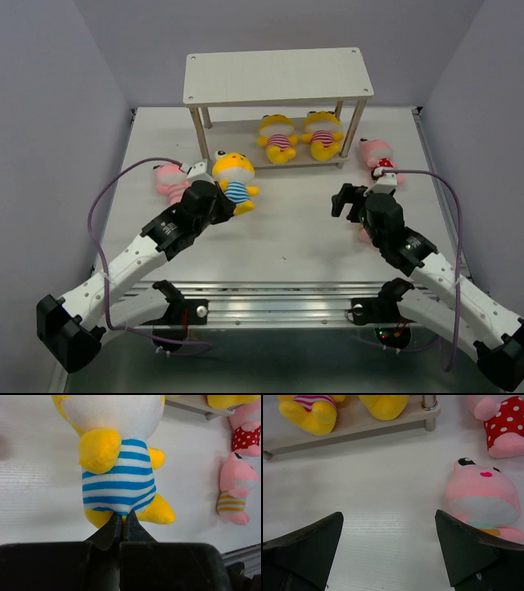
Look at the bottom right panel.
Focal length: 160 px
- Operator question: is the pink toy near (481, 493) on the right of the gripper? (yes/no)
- Yes.
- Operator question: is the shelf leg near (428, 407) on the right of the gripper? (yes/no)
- Yes.
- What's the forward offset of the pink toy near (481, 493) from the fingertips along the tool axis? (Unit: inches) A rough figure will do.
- 2 in.
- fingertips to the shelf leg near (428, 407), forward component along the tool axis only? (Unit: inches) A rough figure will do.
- 9 in.
